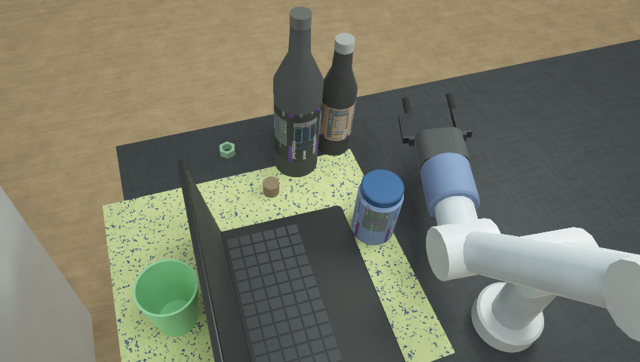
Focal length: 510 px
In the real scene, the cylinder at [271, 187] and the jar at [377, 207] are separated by 198 millimeters, point to point.
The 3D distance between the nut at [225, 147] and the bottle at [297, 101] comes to 222 millimeters.
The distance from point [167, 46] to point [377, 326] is 1667 millimeters.
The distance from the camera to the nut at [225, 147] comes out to 916 millimeters.
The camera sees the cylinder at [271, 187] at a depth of 841 millimeters.
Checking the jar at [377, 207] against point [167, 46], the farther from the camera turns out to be point [167, 46].
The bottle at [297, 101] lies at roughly 750 millimeters from the camera.
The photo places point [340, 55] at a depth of 771 millimeters.
